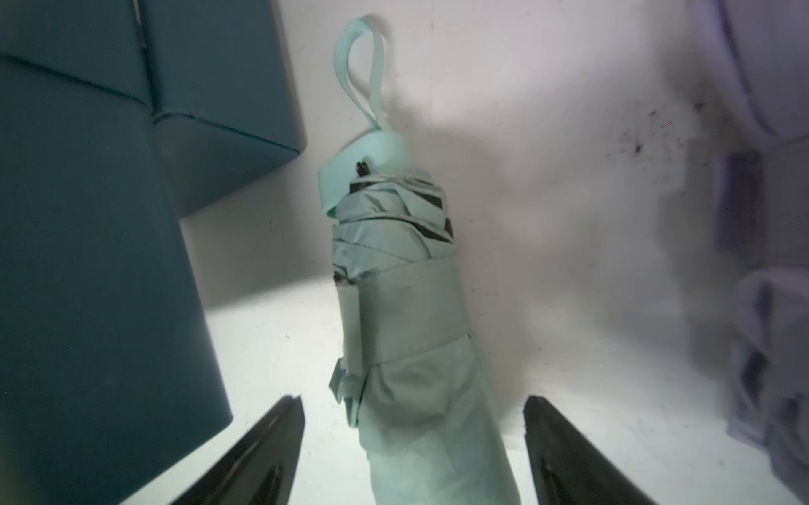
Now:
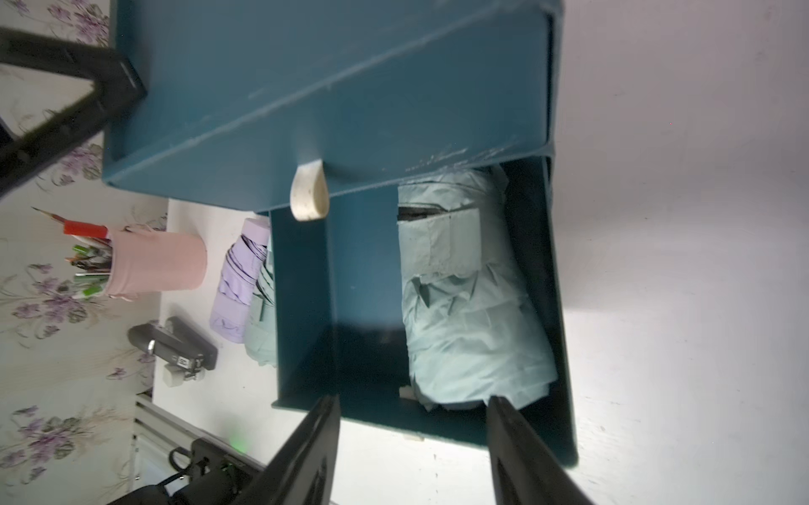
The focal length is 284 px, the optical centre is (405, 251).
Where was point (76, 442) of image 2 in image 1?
out of view
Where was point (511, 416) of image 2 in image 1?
on the gripper
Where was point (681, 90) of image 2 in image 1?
out of view
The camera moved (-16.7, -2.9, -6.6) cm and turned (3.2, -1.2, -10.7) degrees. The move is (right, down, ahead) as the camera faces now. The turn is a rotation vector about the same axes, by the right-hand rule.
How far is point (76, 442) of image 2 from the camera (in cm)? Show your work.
Same point in image 1: out of view, so can't triangulate
Estimated depth ~ 47.7 cm
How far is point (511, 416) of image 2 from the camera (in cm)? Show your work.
Same point in image 1: it moves with the camera, so can't triangulate
Estimated depth ~ 8.2 cm
